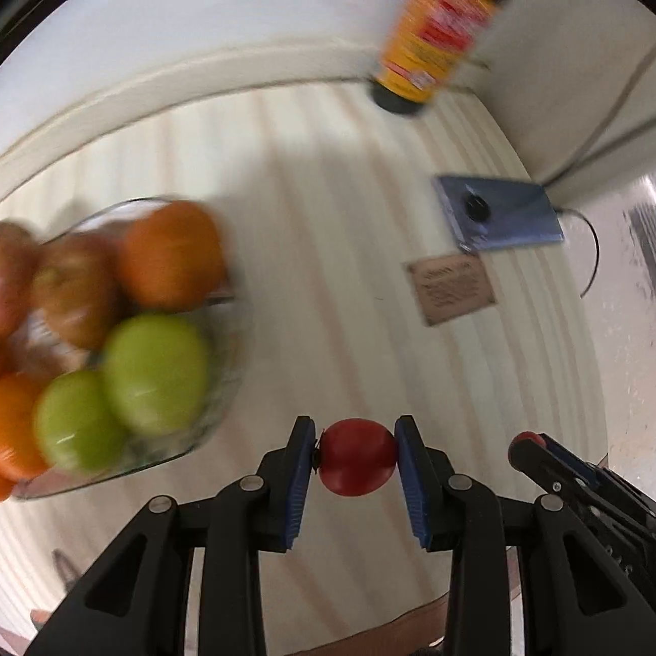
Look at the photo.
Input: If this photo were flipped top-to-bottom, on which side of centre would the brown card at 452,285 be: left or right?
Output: Right
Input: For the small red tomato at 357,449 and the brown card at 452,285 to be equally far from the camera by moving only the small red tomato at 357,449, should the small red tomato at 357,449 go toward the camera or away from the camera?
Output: Away from the camera
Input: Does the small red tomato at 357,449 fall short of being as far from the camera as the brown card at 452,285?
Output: Yes
